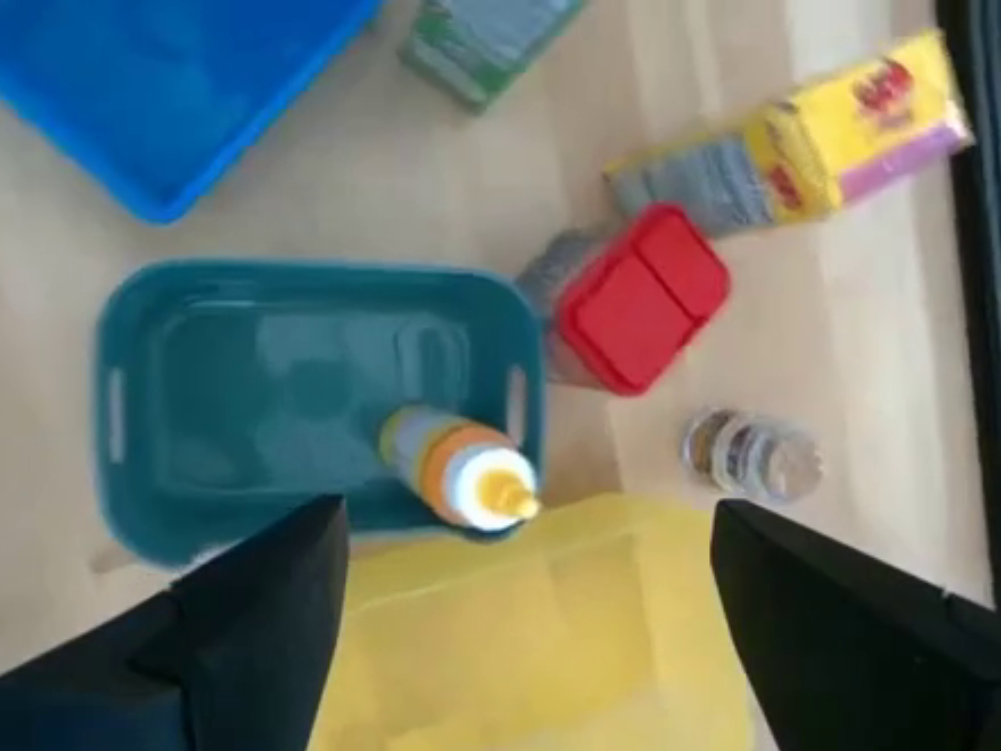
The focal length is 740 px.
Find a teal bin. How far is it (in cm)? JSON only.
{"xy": [262, 356], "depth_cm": 30.3}
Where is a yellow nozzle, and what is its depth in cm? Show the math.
Position in the image: (506, 497)
Opposite edges: (486, 476), (528, 518)
Size in the image = sqrt((528 - 486)**2 + (518 - 476)**2) = 59 px
Real size ~ 1.9 cm
Depth = focal length * real size / size in the image = 740 * 1.9 / 59 = 23.8 cm
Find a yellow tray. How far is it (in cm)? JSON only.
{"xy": [535, 697], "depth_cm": 36.3}
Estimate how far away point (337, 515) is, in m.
0.098
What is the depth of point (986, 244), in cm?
40.9
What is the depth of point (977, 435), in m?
0.442
